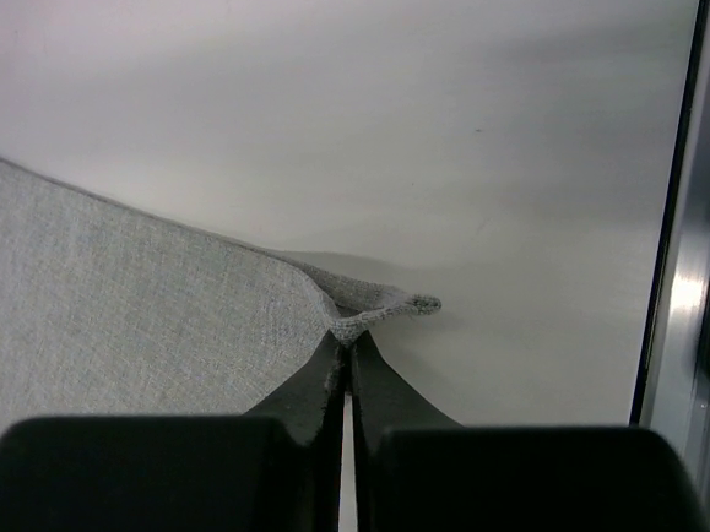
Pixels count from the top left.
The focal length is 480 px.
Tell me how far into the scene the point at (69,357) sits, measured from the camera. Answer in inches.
10.2 in

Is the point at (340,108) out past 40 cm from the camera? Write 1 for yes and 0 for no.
0

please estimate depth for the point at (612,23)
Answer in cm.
14.3 cm

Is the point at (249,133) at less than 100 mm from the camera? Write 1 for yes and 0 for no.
0

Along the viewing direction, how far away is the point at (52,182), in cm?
29.6 cm

